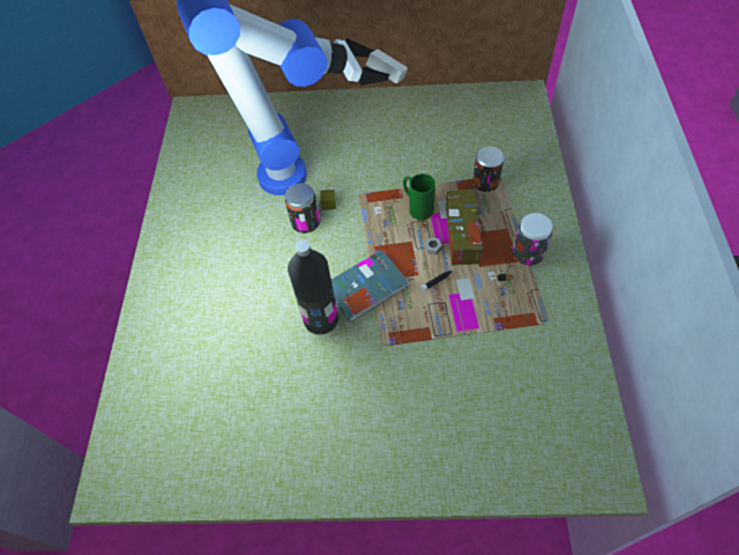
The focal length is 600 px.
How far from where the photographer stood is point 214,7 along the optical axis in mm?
1201

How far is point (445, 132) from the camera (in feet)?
5.897

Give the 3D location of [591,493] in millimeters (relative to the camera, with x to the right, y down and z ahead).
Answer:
(456, 442, 1230)

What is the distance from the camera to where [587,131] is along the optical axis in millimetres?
1647

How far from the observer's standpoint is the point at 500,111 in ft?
6.011

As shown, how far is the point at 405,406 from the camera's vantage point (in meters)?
1.349

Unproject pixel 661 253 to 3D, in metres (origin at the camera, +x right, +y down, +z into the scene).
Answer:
(0.592, -0.048, 1.218)

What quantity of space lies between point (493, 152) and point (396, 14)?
49.6cm

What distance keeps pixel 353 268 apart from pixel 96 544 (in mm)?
1366

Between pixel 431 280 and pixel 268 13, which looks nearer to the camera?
pixel 431 280

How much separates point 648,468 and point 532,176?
0.811 meters

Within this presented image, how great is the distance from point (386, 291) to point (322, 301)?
0.210 metres

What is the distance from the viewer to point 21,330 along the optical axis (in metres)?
2.483

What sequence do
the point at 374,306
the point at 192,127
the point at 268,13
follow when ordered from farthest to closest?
the point at 192,127
the point at 268,13
the point at 374,306

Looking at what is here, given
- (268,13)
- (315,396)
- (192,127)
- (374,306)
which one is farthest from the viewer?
(192,127)

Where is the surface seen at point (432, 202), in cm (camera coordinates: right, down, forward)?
(16.6, -19.6, 158.0)

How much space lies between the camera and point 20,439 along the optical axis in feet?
5.837

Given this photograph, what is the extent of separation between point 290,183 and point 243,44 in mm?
442

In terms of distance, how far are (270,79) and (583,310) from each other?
1.172 meters

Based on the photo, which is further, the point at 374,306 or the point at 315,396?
the point at 374,306

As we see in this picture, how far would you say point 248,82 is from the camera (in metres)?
1.392

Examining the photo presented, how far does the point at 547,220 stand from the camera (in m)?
1.446

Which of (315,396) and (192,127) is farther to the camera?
(192,127)
